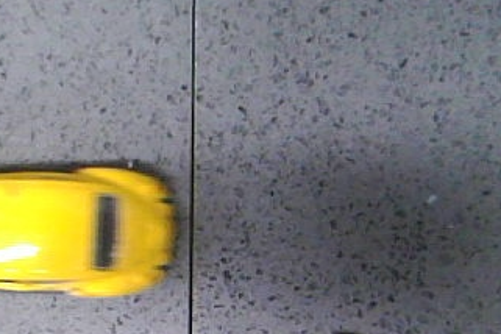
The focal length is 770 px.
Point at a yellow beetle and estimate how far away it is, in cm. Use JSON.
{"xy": [89, 231], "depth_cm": 26.6}
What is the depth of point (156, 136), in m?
0.293
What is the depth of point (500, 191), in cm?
28.3
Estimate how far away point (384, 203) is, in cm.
28.5
